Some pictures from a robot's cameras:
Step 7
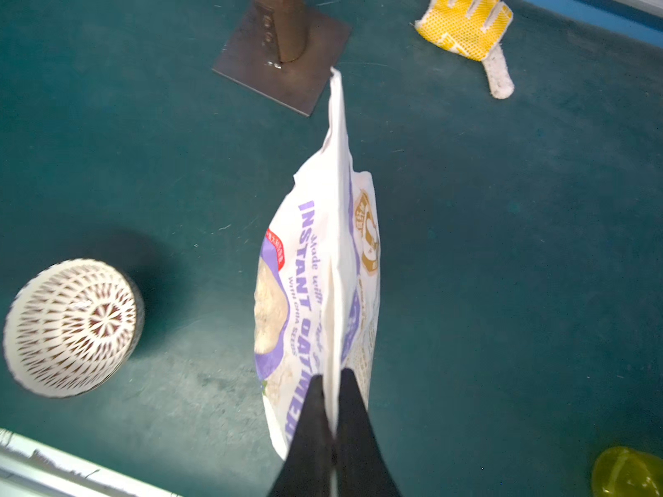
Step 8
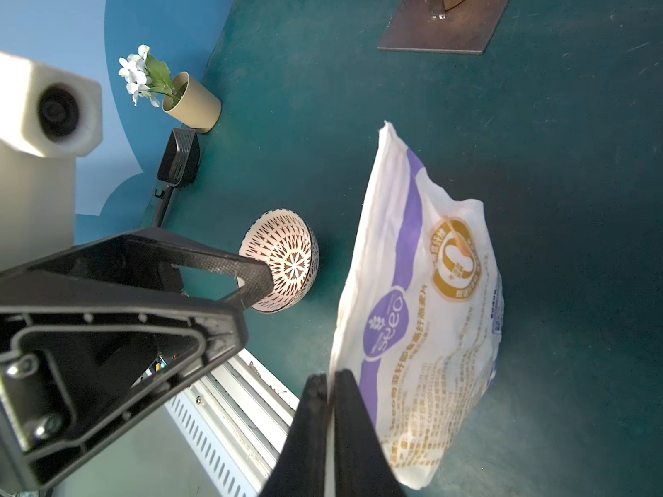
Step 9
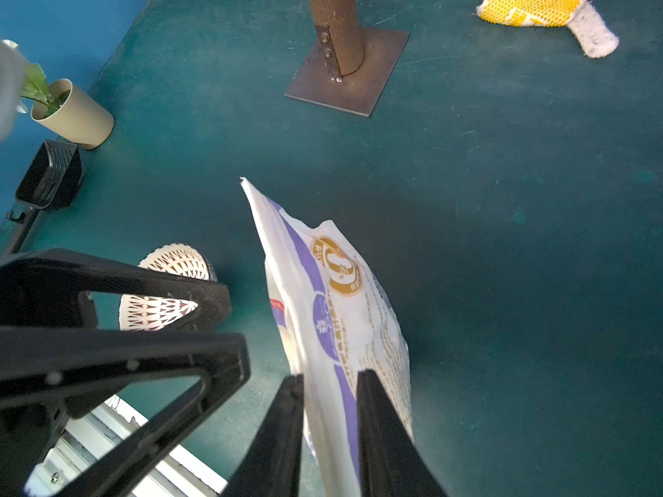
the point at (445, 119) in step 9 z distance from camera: 0.354 m.
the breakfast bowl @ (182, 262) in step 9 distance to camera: 0.327 m.
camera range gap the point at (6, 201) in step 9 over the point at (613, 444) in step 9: 0.277 m.
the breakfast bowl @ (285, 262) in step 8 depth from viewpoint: 0.364 m.
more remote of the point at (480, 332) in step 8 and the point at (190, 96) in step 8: The point at (190, 96) in step 8.
